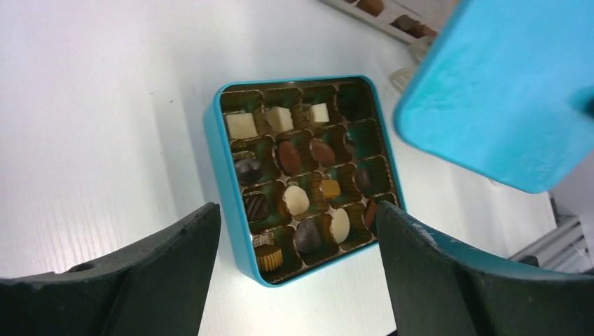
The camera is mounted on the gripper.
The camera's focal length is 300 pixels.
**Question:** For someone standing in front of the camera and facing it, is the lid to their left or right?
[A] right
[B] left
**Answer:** [B] left

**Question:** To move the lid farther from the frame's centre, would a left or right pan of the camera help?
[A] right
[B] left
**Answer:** [B] left

